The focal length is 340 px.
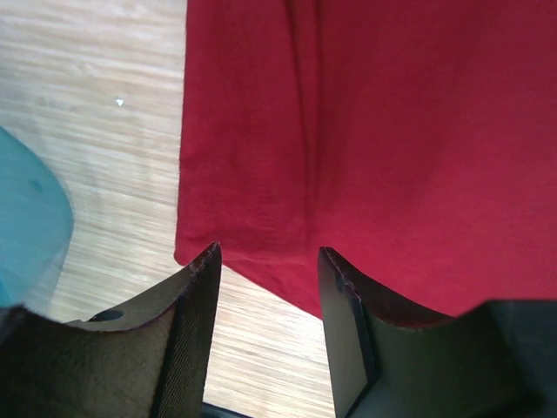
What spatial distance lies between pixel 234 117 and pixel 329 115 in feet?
0.137

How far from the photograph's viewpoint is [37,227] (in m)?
0.235

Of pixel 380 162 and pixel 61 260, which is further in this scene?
pixel 61 260

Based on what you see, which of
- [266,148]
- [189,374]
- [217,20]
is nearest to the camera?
[189,374]

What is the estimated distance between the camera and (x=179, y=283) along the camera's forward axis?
3.90 inches

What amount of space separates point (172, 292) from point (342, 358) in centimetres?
5.0

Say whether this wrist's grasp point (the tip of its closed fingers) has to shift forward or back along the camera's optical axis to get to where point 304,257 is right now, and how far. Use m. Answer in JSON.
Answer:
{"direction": "forward", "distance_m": 0.039}

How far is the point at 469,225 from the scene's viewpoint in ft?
0.504

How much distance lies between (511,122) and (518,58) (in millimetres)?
23

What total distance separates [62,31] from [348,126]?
13.4 cm

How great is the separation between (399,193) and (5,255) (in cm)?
29.7

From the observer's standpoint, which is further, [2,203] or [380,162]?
[2,203]

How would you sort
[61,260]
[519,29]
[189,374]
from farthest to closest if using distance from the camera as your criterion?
[61,260] → [519,29] → [189,374]

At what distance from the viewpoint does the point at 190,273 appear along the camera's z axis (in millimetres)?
109

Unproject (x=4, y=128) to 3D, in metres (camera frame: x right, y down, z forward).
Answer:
(-0.156, -0.047, 0.192)

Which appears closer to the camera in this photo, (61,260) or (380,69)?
(380,69)

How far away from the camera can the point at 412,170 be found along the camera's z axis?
0.146 metres

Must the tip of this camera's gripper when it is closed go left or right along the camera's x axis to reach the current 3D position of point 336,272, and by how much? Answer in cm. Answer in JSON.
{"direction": "right", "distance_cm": 2.2}

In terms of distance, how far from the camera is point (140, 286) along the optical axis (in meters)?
0.249

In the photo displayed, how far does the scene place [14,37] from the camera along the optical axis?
0.158 metres

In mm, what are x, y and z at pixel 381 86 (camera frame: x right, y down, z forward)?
(39, -48, 131)

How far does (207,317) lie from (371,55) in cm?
11.0

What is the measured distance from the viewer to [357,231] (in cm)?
17.1

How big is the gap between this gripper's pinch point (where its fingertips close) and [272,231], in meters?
0.033

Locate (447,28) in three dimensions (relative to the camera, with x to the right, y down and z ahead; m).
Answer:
(0.057, -0.062, 0.115)

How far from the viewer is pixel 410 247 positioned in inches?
6.55

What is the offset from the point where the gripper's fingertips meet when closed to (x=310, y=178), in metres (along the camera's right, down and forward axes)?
(0.018, -0.033, 0.012)
